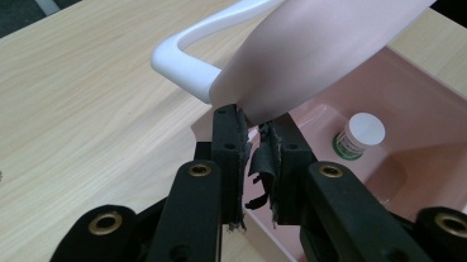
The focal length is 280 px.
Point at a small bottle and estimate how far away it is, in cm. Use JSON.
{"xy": [361, 136], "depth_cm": 30.2}
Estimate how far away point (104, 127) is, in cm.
35.8
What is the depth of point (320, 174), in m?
0.072
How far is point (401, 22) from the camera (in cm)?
7.8
